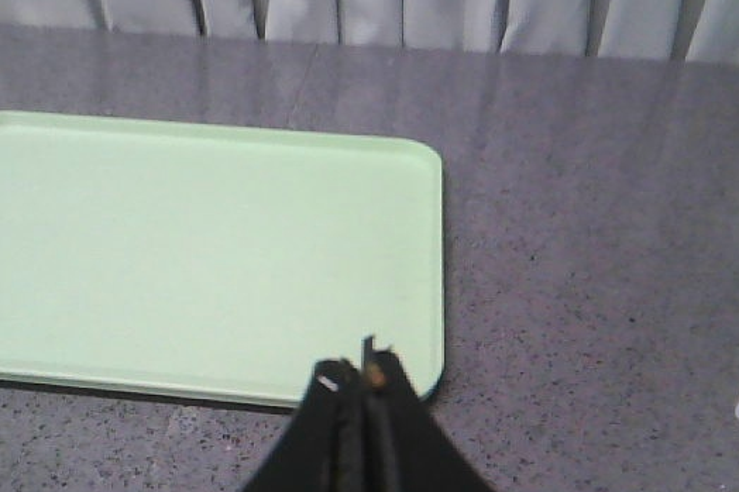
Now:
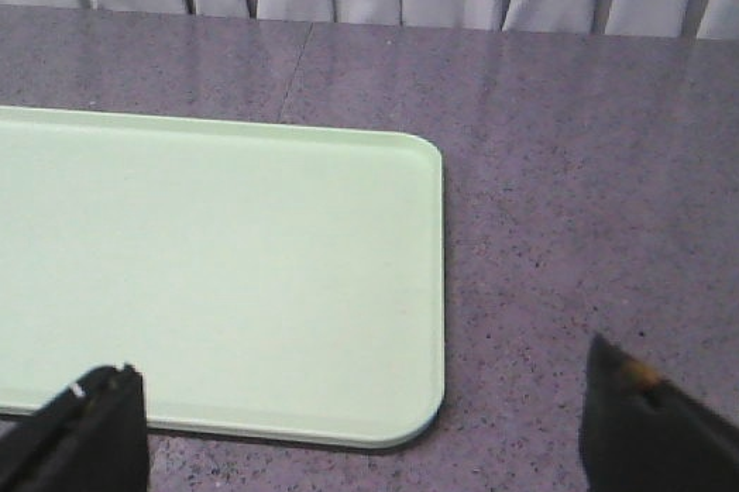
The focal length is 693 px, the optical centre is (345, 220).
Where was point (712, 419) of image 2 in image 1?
on the gripper
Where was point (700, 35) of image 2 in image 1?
[689, 58]
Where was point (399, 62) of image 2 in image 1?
[401, 79]
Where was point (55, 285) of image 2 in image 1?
[73, 271]
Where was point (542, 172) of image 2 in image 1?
[537, 177]
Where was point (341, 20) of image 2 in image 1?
[346, 42]
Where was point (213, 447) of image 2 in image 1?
[224, 415]
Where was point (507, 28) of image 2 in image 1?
[504, 50]
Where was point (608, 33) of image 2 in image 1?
[601, 55]
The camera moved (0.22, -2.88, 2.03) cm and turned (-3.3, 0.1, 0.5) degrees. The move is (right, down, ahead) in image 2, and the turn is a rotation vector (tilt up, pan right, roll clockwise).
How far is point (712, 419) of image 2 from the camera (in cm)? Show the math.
In image 1: it moves with the camera, so can't triangulate
Estimated depth ≈ 8.9 cm
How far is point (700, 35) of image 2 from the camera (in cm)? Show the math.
In image 1: (689, 58)
Lens distortion: small
Without the rotation = (689, 58) rotated by (3.3, -0.1, -0.5) degrees = (691, 12)
Disparity in y = 12 - 35 = -23 px
Pixels from centre = 12 - 220 = -208 px
Depth = (focal length * move down - pixels from centre * move ahead) / disparity = (693 * (-2.88) - (-208) * 2.03) / (-23) = (-1995.84 - (-422.24)) / (-23) = -1573.6 / (-23) = 68.4 cm
